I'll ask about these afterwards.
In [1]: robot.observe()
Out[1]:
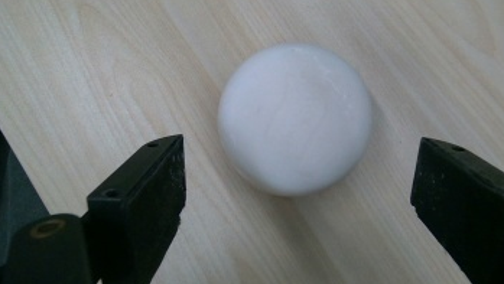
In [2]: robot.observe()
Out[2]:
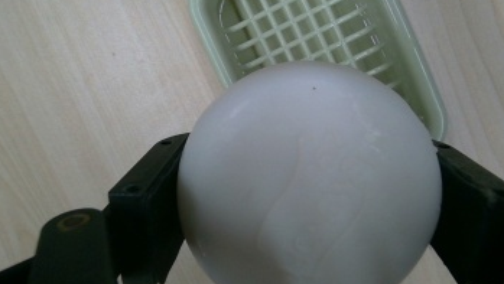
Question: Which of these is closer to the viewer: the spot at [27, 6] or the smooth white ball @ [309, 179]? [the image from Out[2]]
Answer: smooth white ball @ [309, 179]

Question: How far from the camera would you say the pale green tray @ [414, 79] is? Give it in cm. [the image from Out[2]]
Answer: 13.9

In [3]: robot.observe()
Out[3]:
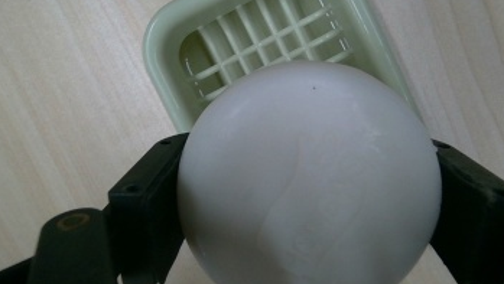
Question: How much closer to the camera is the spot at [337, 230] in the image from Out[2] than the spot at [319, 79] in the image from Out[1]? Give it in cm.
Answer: 5.7

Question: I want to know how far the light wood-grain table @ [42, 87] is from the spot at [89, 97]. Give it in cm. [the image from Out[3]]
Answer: 2.5

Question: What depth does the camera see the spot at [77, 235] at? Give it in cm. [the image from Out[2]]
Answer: 6.2

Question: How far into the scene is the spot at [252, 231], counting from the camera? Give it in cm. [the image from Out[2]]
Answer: 7.2

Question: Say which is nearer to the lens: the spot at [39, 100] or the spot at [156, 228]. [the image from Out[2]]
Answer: spot at [156, 228]

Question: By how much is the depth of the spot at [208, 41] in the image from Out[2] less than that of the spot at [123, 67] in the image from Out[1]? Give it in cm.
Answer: 2.6

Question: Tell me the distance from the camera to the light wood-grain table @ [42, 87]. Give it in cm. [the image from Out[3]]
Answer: 15.9

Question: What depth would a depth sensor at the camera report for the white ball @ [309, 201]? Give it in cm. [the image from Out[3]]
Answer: 6.9

